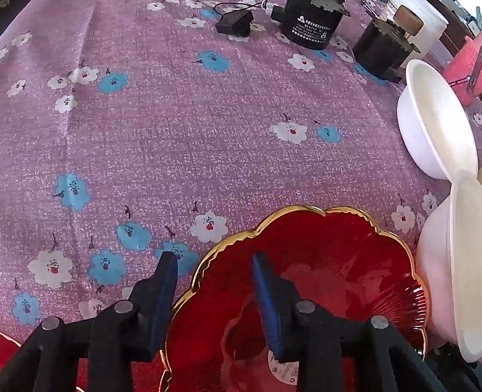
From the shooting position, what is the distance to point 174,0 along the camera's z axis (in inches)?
8.44

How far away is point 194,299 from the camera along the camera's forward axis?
0.104 metres

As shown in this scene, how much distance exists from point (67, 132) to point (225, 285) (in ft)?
0.464

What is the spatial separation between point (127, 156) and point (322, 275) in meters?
0.141

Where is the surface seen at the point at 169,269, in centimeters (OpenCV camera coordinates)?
(-3.0, 3.1, 10.0)

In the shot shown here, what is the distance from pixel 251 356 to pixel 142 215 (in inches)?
3.99

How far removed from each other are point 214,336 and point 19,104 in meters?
0.219

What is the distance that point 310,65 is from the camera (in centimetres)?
21.1

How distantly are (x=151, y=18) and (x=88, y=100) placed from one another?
123mm

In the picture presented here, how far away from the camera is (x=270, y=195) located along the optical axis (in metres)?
0.155

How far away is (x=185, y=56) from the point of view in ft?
0.600

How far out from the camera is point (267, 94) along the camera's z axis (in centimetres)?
18.5

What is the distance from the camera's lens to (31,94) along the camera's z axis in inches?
5.41

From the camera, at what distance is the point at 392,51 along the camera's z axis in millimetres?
202

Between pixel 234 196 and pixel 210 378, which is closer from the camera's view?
pixel 210 378

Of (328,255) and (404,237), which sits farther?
(404,237)

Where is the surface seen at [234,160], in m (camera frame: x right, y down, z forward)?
(-0.003, -0.023, 0.158)

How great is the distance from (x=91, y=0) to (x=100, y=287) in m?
0.320

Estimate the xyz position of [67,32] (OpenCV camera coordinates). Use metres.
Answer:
(-0.171, -0.168, 0.169)

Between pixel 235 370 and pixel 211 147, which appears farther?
pixel 211 147

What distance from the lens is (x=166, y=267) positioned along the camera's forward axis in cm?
10.0
